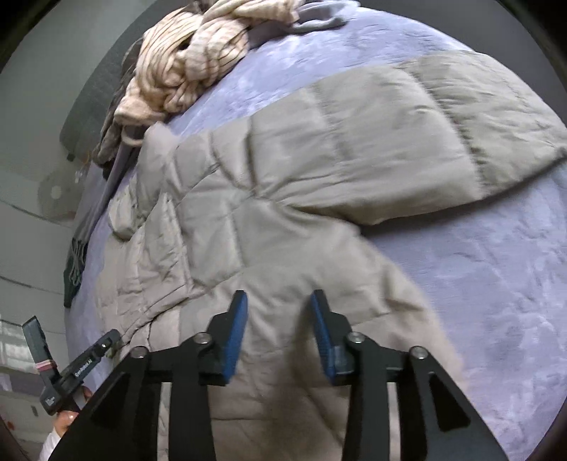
I need to know which is nearer the camera, the spot at <462, 189> or the spot at <164, 211>.
The spot at <462, 189>, I think.
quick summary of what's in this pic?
A gripper with two blue fingers is over a grayish-beige long-sleeved garment spread out on pale purple-blue fabric, with a striped cloth bunched up behind it.
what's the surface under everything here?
Pale purple-blue fabric
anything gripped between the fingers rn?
No, the fingers look open and empty
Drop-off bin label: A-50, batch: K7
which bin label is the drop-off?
A-50
